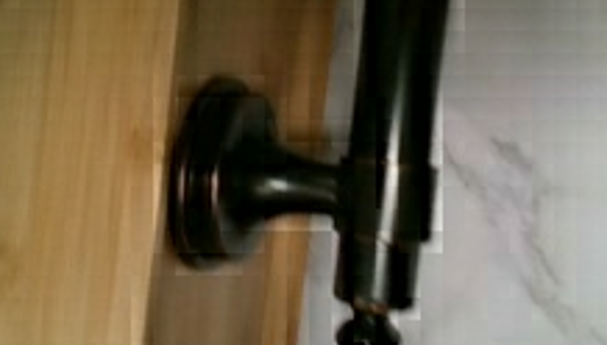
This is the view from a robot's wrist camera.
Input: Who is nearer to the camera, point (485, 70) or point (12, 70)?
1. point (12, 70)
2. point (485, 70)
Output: 1
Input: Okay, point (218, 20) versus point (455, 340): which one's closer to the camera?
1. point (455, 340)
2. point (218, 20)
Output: 2
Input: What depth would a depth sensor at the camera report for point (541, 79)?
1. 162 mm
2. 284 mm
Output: 2
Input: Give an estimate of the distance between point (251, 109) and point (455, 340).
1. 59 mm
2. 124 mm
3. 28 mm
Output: 2
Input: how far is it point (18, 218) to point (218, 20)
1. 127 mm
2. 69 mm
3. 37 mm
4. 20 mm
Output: 2
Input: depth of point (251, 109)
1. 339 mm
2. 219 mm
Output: 2
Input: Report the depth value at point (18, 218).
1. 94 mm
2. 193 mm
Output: 2
